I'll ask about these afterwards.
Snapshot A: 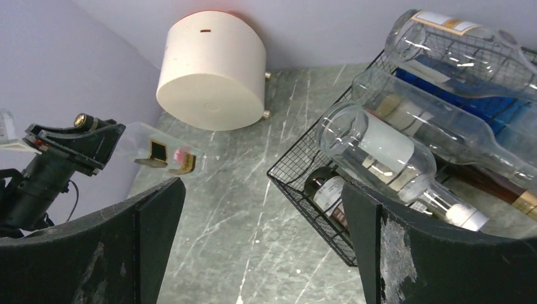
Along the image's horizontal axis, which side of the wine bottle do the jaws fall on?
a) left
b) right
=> a
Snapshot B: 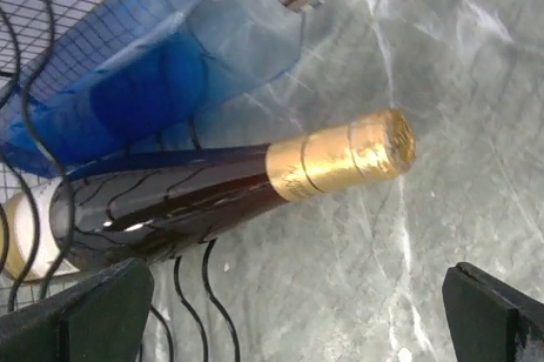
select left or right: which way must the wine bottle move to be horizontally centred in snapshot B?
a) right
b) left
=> a
